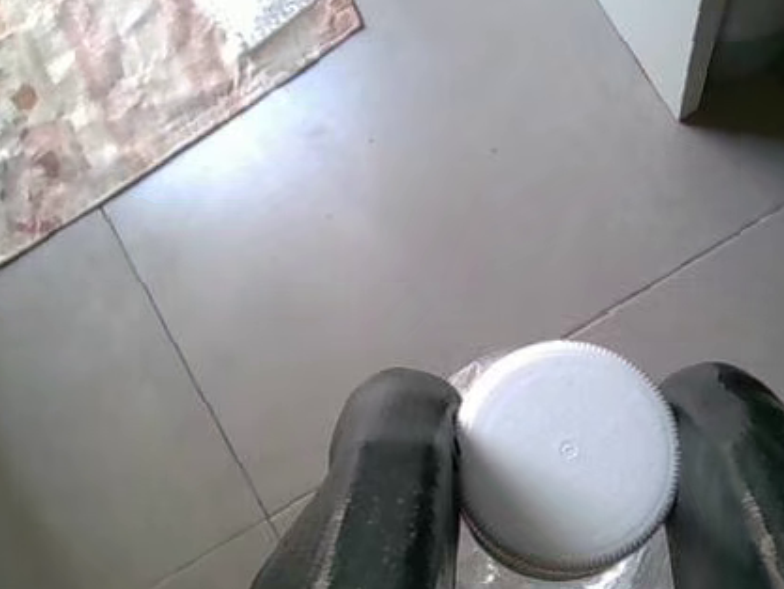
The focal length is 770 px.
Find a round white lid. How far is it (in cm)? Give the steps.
Location: (568, 452)
Opposite edges: (564, 341), (572, 576)
Size in the image = sqrt((572 - 564)**2 + (576 - 341)**2) = 235 px
Actual size ~ 2.7 cm
Distance = focal length * actual size / size in the image = 770 * 2.7 / 235 = 8.8 cm
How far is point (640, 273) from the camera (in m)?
0.643
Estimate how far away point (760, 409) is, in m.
0.078
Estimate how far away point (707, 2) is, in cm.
44.5
